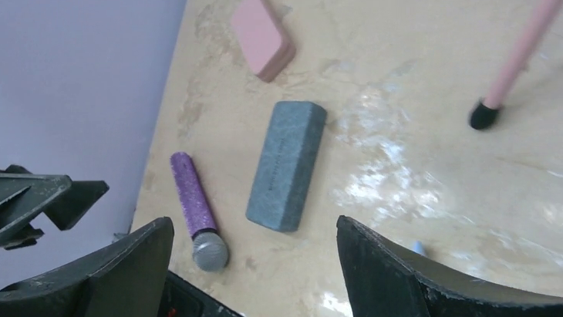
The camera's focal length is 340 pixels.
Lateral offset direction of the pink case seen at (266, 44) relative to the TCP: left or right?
From what I can see, right.
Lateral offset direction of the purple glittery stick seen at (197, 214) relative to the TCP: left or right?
From what I can see, left.
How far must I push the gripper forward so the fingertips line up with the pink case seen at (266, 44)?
It's 0.395 meters.
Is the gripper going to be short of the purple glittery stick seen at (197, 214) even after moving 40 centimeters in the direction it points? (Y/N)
N.
